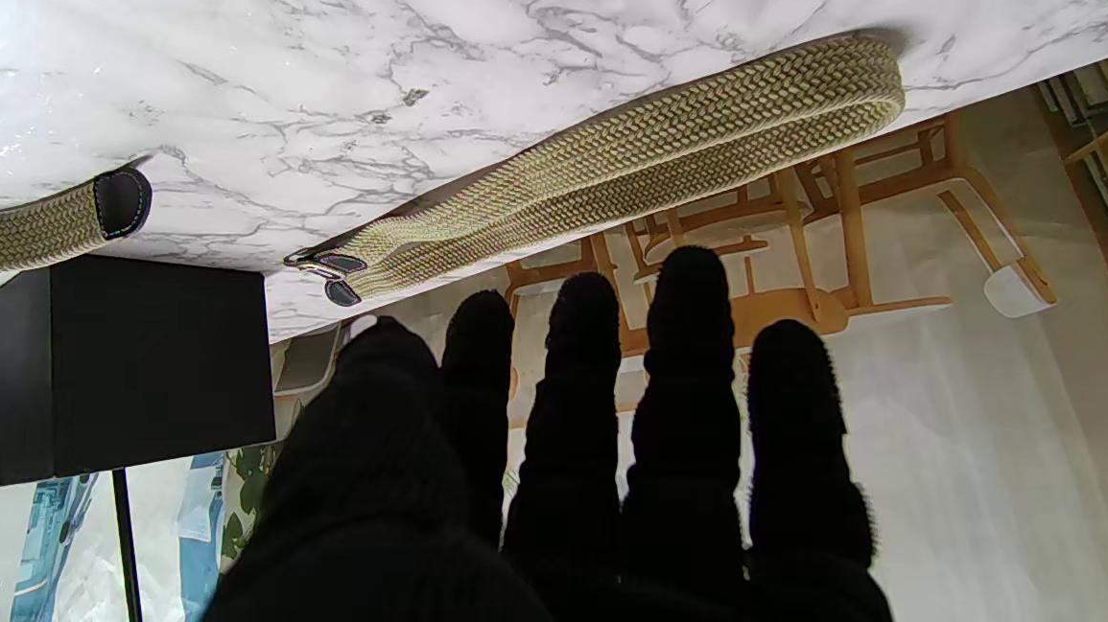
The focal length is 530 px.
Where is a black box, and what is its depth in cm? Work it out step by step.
Location: (129, 383)
Opposite edges: (114, 258), (133, 464)
Span in the image = sqrt((133 - 114)^2 + (464 - 258)^2) = 207 px
True span: about 14.3 cm
Depth = focal length * true span / span in the image = 530 * 14.3 / 207 = 36.6 cm
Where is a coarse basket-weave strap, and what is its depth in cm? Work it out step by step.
Location: (35, 235)
Opposite edges: (42, 199), (60, 261)
Span in the image = sqrt((60 - 42)^2 + (261 - 199)^2) = 65 px
True span: about 3.6 cm
Depth = focal length * true span / span in the image = 530 * 3.6 / 65 = 29.4 cm
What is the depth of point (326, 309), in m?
0.630
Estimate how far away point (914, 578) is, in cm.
47.8
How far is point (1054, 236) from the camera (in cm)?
49.6
